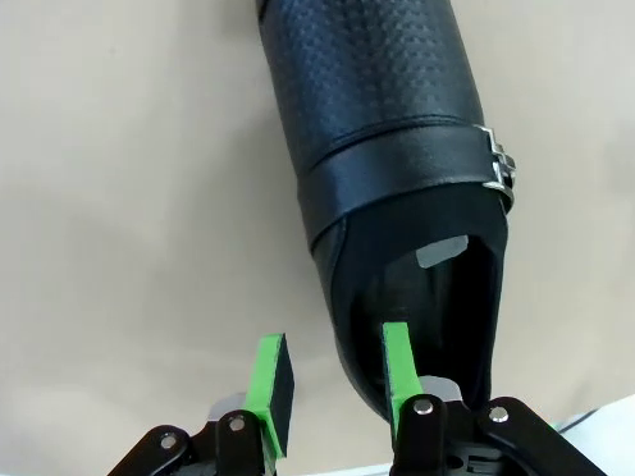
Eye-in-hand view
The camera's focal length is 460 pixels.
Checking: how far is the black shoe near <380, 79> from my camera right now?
5.8 inches.
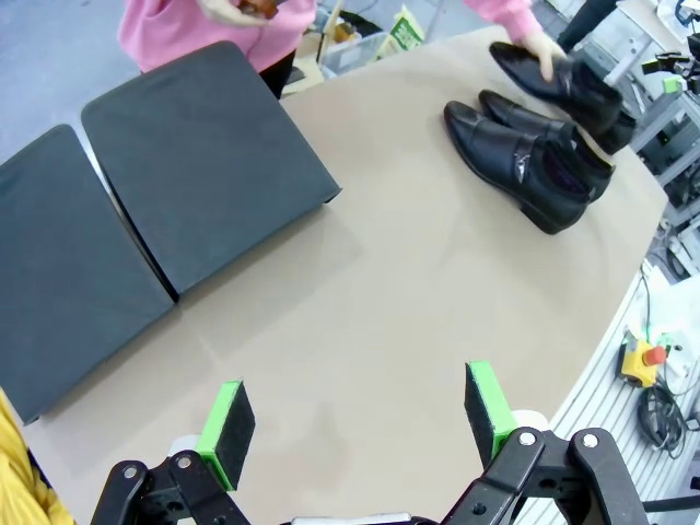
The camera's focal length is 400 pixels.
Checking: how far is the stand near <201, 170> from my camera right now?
15.4 inches.
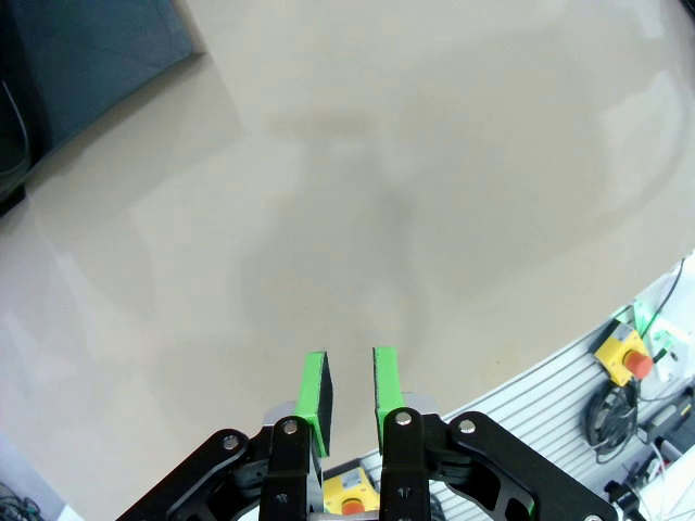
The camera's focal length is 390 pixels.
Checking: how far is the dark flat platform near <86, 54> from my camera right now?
8.2 inches.
